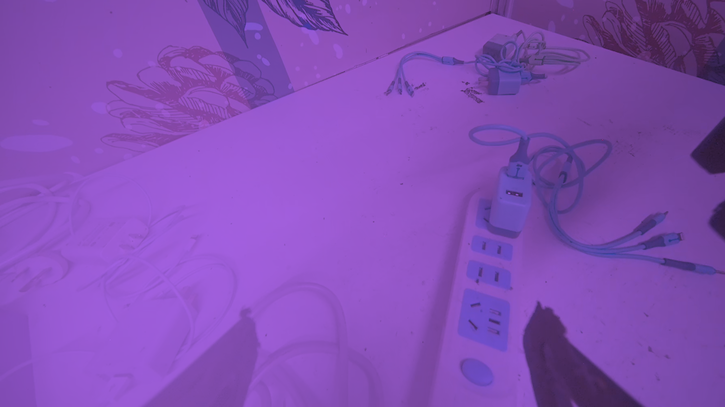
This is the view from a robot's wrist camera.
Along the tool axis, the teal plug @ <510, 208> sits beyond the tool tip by 11.9 cm.
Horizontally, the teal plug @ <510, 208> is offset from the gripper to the right.
